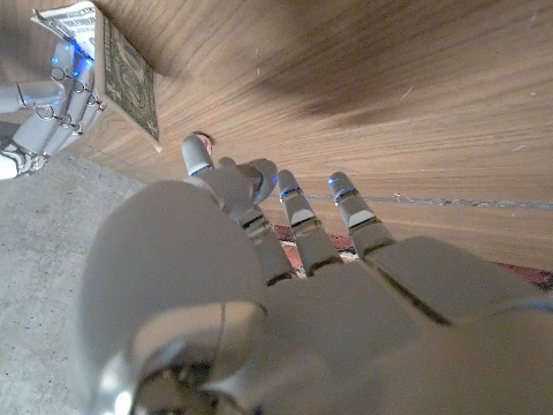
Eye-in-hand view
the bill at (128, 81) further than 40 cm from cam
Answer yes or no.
no

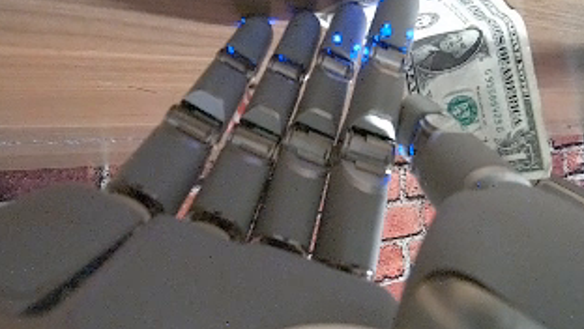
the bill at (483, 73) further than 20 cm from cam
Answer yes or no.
no

